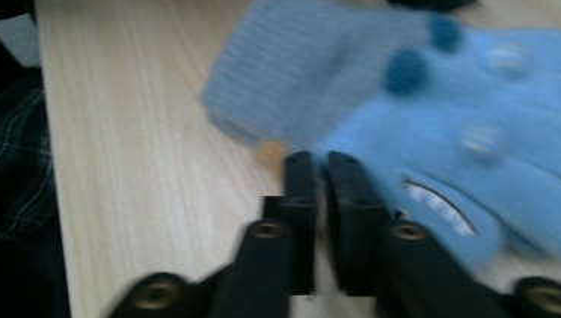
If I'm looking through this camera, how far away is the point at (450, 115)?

101 millimeters

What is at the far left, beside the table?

It is dark fabric with a plaid pattern, probably someone's clothing.

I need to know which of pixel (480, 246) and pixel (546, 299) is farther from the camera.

pixel (480, 246)

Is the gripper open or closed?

The gripper looks closed or nearly closed, with its two fingers close together.

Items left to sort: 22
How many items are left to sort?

There are 22 items left to sort.

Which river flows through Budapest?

The Danube

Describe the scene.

A black gripper is held over a light wood-grain table. Soft blue and grey fabric items lie on the table, with darker blue pom-poms and a dark-outlined patch of white shapes like a toothy mouth. Dark plaid fabric is visible beyond the table's edge on the left.

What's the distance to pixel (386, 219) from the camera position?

69 millimeters

